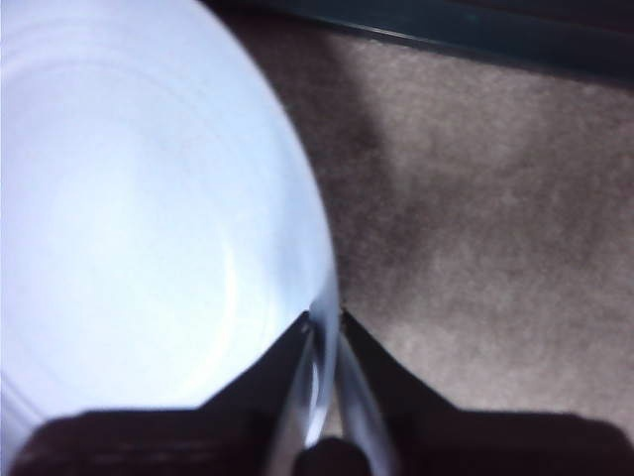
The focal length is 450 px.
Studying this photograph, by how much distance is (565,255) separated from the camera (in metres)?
0.118

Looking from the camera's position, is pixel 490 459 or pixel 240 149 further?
pixel 240 149

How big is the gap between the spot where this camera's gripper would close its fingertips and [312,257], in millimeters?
26

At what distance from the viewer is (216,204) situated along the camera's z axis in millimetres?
138

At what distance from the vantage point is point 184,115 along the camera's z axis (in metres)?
0.134

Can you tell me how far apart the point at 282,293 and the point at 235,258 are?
0.019 m

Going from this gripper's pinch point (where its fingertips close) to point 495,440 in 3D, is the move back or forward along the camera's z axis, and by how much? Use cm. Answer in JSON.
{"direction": "back", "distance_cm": 6.9}

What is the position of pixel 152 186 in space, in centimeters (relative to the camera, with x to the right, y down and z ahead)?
(-5.5, -1.6, 14.2)

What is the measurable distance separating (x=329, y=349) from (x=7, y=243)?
0.125 metres

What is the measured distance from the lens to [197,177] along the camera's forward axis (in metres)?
0.138

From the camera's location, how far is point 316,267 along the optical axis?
5.29 inches

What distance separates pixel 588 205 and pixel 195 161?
0.361 feet

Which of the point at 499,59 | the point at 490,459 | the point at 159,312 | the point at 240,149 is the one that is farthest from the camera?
the point at 159,312

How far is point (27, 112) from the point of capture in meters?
0.147

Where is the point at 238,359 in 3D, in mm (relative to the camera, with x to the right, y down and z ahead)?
(-29, 41, 149)

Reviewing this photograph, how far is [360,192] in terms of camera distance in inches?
5.13

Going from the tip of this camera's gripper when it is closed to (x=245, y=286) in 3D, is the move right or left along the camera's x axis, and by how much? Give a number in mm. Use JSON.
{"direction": "left", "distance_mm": 26}

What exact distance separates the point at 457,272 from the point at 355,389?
46 millimetres

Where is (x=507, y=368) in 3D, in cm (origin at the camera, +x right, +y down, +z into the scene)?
(5.2, 3.8, 12.8)

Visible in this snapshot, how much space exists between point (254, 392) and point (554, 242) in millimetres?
86

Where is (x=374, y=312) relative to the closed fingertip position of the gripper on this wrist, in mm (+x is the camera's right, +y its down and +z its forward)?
(14, -6, 13)

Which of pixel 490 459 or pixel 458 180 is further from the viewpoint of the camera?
pixel 458 180

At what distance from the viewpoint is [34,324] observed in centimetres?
16.8

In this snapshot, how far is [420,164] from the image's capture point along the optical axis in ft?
0.407

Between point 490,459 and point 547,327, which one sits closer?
point 490,459

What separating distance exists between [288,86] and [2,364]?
0.514 feet

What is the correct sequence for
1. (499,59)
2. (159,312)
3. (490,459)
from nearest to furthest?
(490,459) < (499,59) < (159,312)
